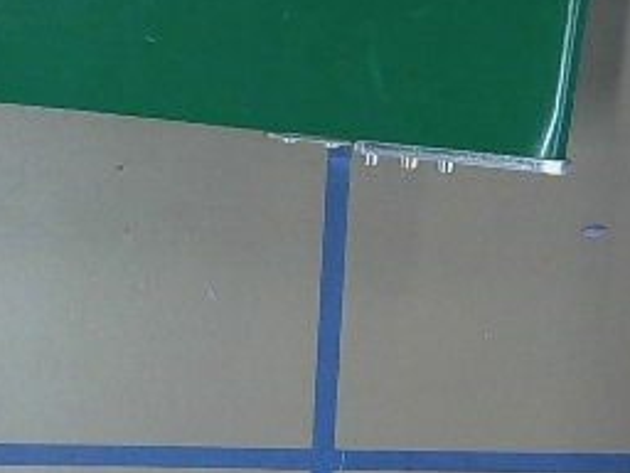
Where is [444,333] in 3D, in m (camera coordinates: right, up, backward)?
(0.058, -0.043, -0.506)

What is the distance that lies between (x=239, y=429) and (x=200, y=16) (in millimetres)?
198

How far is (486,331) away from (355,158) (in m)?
0.098

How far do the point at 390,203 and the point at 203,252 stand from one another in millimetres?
84

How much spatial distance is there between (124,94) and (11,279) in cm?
12.8

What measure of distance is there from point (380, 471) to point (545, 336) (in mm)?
97

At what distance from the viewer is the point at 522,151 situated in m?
0.416

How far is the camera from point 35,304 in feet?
1.630

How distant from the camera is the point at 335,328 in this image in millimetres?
504

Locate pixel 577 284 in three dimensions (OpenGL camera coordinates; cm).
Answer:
(11.7, -2.1, -50.4)

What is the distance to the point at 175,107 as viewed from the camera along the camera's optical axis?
40.7cm

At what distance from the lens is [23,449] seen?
1.676 ft

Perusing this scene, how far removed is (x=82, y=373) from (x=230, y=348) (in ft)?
0.215

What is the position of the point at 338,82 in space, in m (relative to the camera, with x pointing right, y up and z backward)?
(0.008, 0.055, -0.408)

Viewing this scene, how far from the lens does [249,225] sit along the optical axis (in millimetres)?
492

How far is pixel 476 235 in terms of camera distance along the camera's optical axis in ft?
1.631

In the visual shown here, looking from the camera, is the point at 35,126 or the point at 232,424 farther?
the point at 232,424

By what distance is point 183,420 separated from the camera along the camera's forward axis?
51.1cm

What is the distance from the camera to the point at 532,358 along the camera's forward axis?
0.510 m
